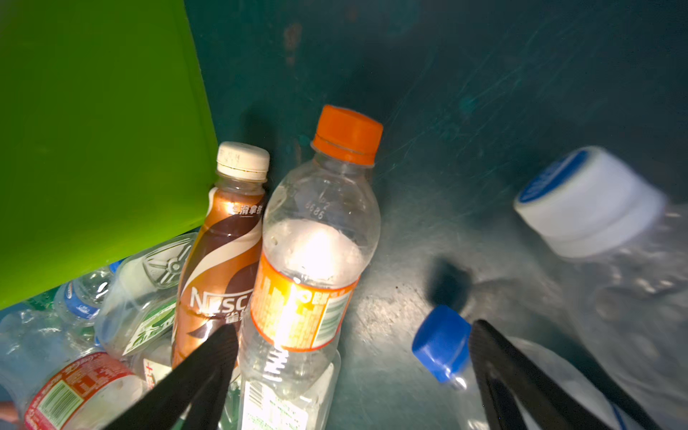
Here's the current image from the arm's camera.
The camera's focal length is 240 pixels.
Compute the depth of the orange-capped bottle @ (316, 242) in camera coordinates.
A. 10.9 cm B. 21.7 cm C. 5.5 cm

A. 10.9 cm

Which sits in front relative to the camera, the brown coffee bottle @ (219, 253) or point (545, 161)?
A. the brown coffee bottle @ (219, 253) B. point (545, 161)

B. point (545, 161)

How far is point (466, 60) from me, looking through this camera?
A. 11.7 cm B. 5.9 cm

A. 11.7 cm

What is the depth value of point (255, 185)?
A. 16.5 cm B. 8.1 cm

A. 16.5 cm

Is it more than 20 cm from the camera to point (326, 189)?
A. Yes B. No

B. No

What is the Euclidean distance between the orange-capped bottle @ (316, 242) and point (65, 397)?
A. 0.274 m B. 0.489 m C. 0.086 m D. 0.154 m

A. 0.274 m

